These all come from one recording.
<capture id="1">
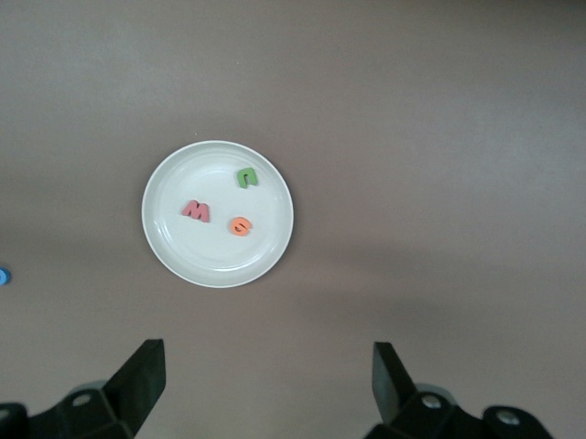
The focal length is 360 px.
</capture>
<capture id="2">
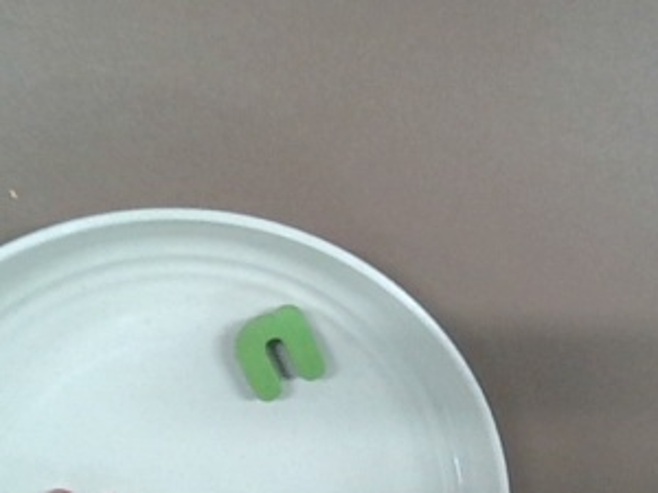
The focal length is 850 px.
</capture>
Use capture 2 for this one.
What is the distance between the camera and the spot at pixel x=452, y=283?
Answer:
27.3 cm
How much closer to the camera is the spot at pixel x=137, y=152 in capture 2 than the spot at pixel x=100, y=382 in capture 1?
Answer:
27.2 cm
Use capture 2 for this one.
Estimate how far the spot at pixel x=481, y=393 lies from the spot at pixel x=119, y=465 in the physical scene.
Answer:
11.2 cm
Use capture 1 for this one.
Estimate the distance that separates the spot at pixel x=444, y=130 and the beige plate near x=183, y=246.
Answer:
39.6 cm
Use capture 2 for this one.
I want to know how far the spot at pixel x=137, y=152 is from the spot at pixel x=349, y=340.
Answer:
8.4 cm
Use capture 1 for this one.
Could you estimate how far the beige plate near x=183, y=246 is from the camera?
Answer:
49.2 cm
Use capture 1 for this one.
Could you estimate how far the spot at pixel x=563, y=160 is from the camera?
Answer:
50.6 cm
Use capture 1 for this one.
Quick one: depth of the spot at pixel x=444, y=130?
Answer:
48.8 cm
